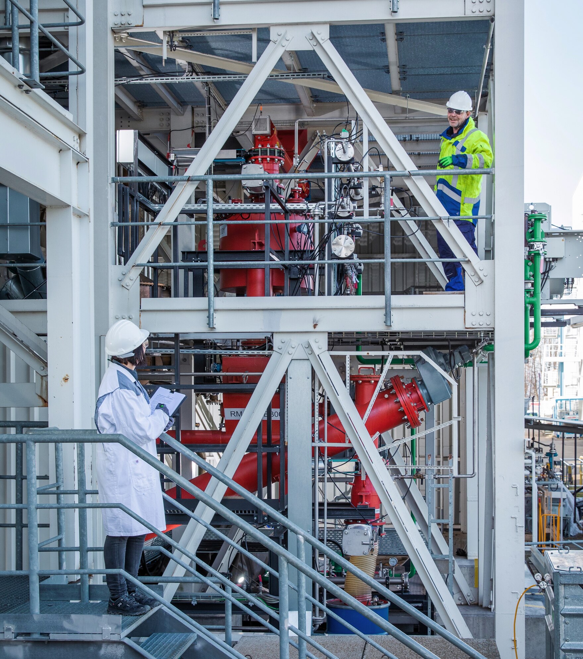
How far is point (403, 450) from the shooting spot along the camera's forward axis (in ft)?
46.0

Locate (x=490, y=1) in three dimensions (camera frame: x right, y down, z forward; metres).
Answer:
(1.73, -2.86, 6.18)

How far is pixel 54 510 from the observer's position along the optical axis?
610 cm

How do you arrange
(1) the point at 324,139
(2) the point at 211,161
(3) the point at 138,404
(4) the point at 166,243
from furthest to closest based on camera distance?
(4) the point at 166,243 > (1) the point at 324,139 > (2) the point at 211,161 > (3) the point at 138,404

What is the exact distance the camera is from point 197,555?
9109 millimetres

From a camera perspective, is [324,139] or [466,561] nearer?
[324,139]

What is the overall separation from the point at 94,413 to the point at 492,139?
183 inches

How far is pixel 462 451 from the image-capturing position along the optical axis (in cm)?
1159

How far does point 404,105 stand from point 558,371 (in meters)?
45.2

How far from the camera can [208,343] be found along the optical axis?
8930mm

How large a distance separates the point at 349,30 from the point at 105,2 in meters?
2.44

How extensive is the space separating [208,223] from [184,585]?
198 inches

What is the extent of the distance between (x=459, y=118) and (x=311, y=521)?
404 centimetres

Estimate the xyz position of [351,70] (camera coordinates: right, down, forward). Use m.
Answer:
(0.73, -3.13, 8.56)

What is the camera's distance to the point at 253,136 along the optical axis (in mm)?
8961

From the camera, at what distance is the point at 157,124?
10281 mm

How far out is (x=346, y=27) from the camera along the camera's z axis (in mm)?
7164

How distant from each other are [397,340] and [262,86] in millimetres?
3803

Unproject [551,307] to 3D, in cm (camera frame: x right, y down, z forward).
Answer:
(341, -29, 929)

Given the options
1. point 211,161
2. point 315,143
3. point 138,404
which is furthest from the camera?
point 315,143

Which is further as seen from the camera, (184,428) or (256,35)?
(184,428)

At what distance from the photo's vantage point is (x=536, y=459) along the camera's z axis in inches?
580

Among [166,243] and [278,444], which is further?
[166,243]
